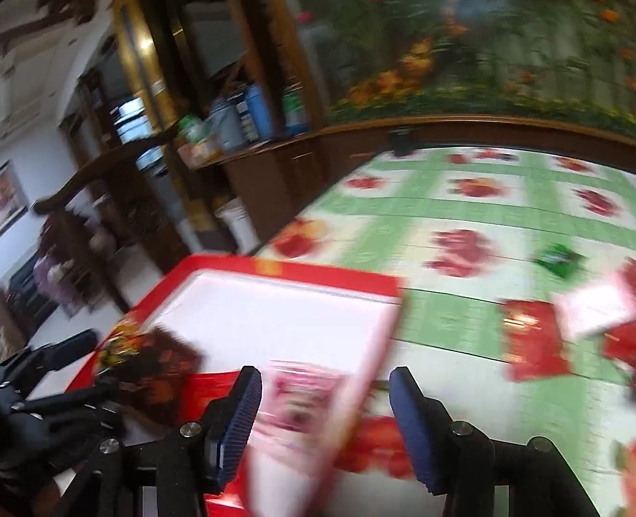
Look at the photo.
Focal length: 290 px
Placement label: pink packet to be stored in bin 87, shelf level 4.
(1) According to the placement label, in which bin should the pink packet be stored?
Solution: Bin 87.
(2) Roughly how much farther back than the surface at 505,383 is the surface at 184,322 in metres? Number only.
Solution: 0.127
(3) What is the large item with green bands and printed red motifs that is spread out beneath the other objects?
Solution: It is a patterned tablecloth.
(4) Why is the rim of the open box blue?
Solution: The rim is red, not blue.
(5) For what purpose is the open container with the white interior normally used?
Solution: It is normally used for holding or storing items.
(6) Give me the range from the camera to the pink packet at 301,397. (in metres) Number only.
Solution: 0.155
